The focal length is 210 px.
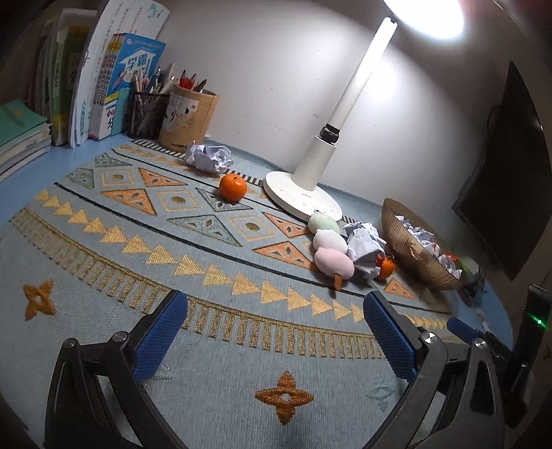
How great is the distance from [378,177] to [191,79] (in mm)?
451

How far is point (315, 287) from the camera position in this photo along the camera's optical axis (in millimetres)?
222

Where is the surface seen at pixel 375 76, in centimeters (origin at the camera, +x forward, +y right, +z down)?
(32.3, 21.5, -32.7)

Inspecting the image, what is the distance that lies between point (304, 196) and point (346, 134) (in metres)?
0.183

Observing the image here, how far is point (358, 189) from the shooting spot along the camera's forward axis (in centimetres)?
47.6

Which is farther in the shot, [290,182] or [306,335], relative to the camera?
[290,182]

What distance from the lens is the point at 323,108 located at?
0.377 metres

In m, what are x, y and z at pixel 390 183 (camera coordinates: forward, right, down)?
(0.461, 0.291, -0.116)

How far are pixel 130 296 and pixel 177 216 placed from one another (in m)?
0.114

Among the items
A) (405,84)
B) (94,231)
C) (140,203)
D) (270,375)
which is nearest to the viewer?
(270,375)

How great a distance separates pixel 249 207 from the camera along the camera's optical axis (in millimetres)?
295

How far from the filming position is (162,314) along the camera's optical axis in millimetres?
81

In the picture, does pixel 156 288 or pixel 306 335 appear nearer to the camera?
pixel 156 288

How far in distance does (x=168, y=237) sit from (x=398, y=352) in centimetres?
20.3

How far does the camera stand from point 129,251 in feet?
0.511

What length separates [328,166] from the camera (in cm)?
44.9

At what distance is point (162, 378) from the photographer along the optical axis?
0.095 m

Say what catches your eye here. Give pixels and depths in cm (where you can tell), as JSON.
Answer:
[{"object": "books", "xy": [104, 86]}, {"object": "pen holders", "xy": [188, 116], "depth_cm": 30.8}]
